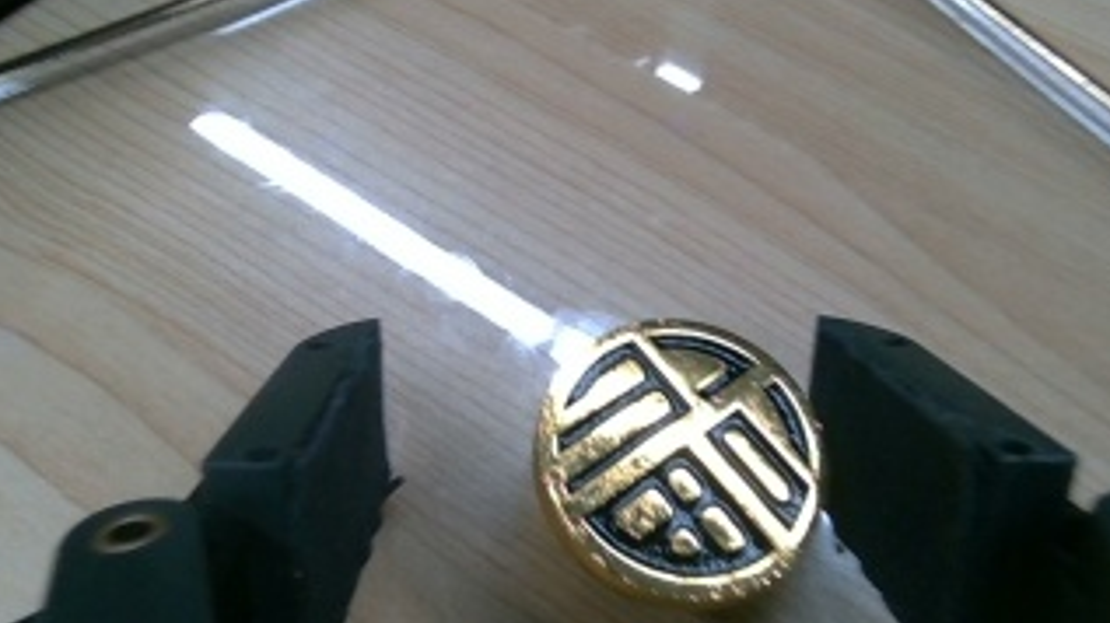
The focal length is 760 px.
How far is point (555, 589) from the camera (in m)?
0.10
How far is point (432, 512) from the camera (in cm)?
10.9
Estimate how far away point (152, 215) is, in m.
0.13
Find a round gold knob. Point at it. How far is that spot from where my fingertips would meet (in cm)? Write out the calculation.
Where the fingertips would meet: at (591, 362), depth ≈ 11.2 cm
Round gold knob: at (681, 463), depth ≈ 8.6 cm
Ahead = object depth - fingertip depth = 8.6 - 11.2 = -2.6 cm
Right of the fingertips ≈ 0.8 cm
Down from the fingertips ≈ 1.0 cm
Distance = √(ahead² + right² + down²) = √((-2.6)² + 0.8² + 1.0²) = 2.9 cm
